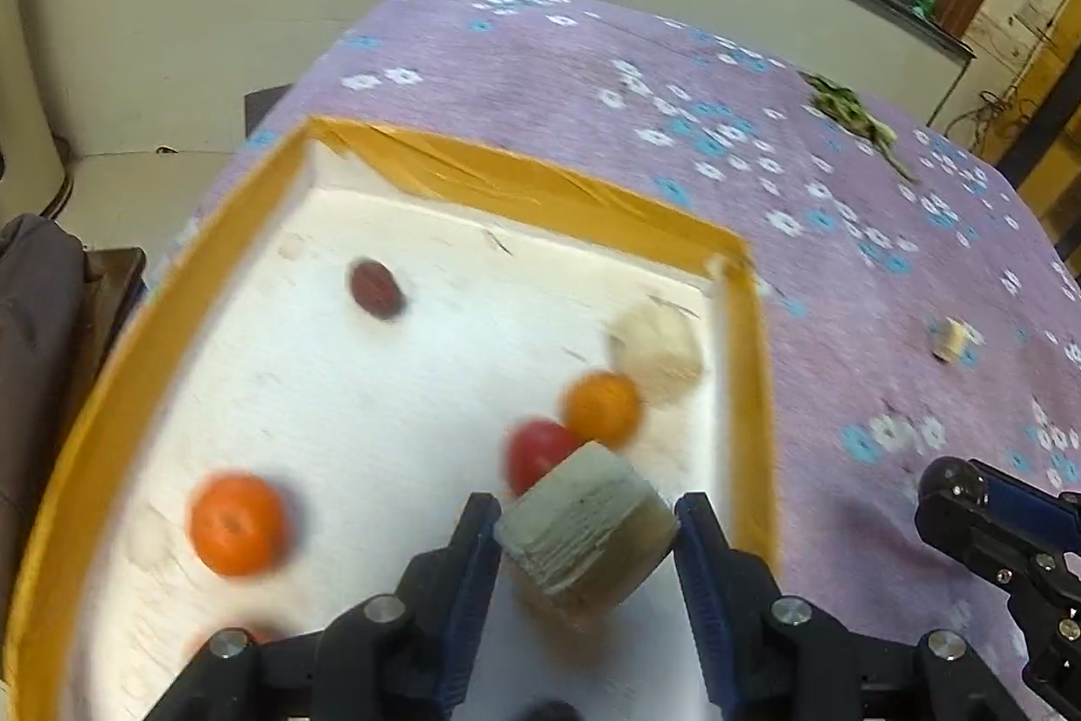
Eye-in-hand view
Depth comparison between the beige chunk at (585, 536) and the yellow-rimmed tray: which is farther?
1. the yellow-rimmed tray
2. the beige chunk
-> 1.
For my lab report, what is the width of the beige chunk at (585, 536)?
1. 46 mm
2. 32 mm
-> 2.
